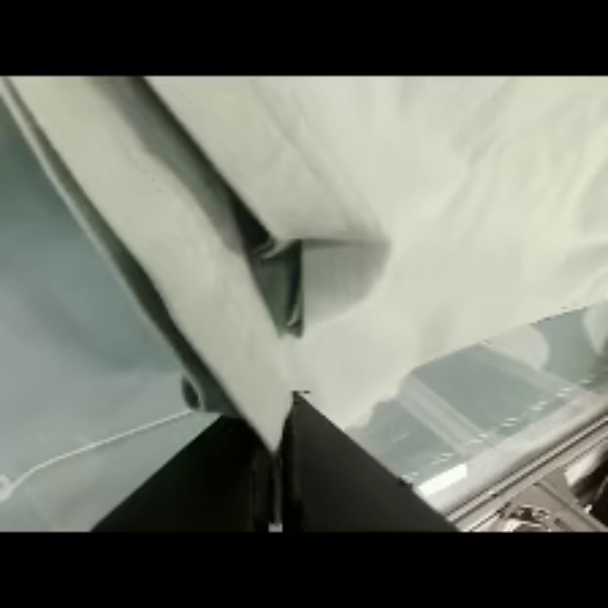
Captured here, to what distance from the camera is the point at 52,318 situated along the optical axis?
165mm

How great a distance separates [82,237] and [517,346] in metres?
0.281

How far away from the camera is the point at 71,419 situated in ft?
0.614

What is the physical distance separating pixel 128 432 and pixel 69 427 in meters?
0.021

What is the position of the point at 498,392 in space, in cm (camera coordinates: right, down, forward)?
(12.8, 4.7, 39.0)

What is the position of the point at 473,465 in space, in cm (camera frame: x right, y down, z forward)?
(12.7, 10.1, 43.3)

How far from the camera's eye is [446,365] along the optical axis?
325 millimetres

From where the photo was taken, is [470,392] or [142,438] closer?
[142,438]

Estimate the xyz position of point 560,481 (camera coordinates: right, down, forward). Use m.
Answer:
(0.221, 0.133, 0.518)

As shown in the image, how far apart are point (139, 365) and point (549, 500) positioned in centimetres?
40.9

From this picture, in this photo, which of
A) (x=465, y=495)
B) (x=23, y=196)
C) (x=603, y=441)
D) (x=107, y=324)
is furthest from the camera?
(x=603, y=441)

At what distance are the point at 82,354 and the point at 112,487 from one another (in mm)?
57

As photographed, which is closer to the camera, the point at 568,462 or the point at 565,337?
the point at 565,337

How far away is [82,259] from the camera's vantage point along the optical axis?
162mm

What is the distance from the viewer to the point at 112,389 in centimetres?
19.1

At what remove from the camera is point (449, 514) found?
0.454 metres

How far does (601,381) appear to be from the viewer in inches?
20.31

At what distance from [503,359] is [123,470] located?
0.237 m

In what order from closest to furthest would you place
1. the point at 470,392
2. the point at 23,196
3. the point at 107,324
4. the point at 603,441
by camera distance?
the point at 23,196 < the point at 107,324 < the point at 470,392 < the point at 603,441

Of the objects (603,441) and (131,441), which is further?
(603,441)

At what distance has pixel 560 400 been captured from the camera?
0.477 metres

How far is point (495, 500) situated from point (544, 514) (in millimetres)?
38

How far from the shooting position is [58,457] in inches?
7.53
